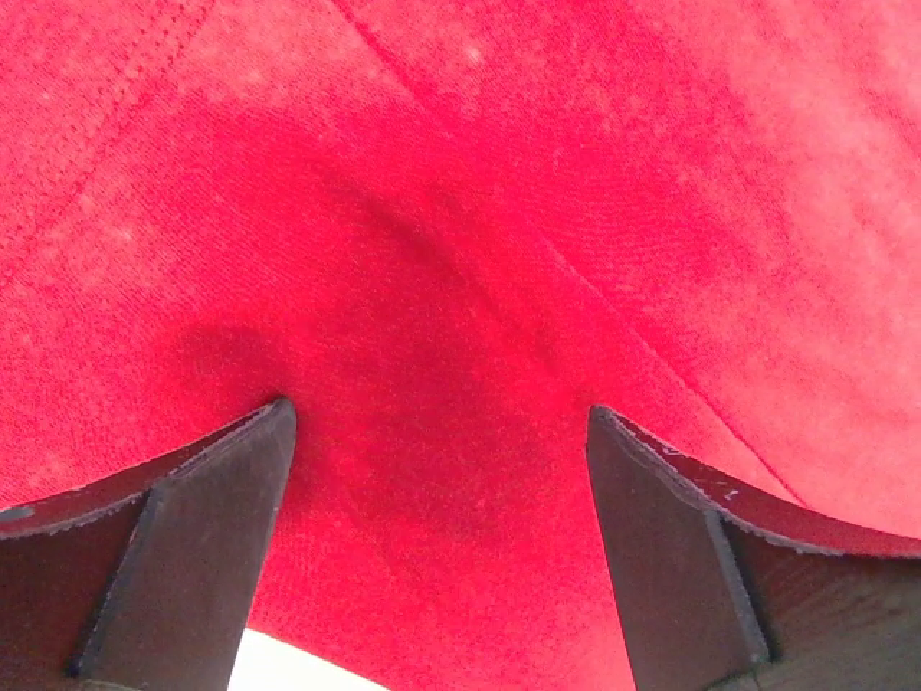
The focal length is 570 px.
fingertips to the cloth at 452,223	51 millimetres.
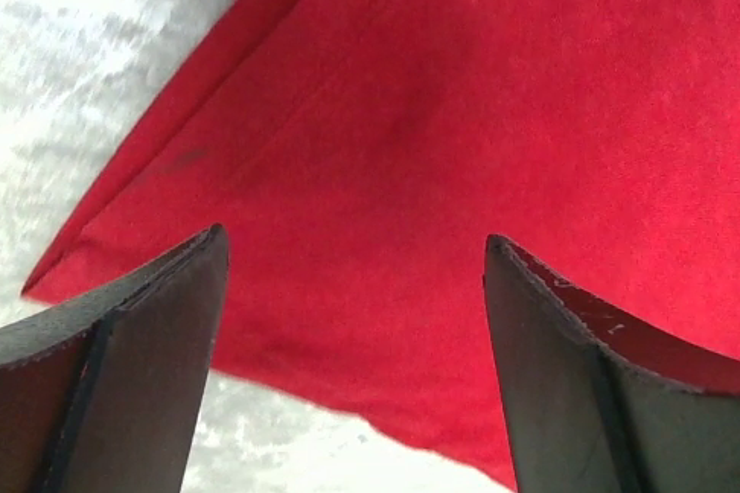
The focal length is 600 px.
fingertips to the cloth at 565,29	97 millimetres.
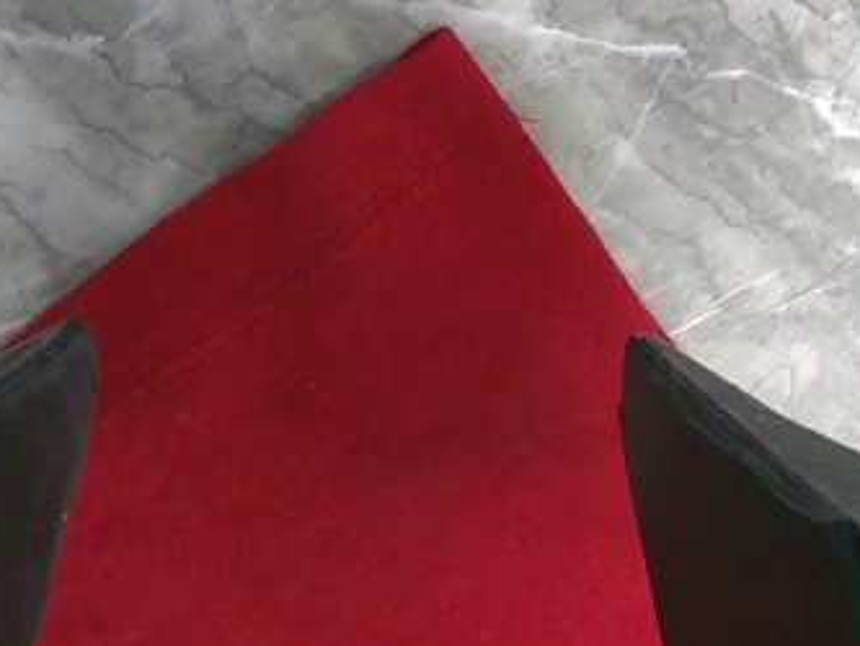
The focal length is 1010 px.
fingertips to the cloth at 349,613	94 millimetres.
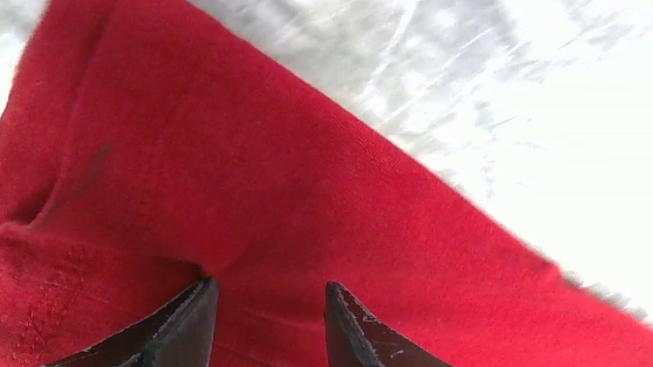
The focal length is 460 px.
fingertips to the cloth at 156,160	54 millimetres.
